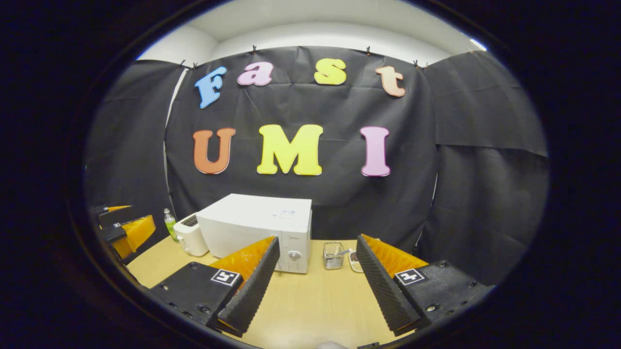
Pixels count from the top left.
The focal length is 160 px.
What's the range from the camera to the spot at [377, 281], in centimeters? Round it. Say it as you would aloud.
seven centimetres

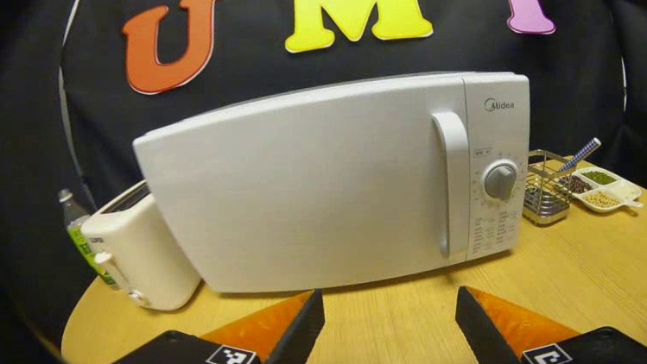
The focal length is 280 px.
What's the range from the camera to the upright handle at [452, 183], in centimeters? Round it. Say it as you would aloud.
twenty-two centimetres

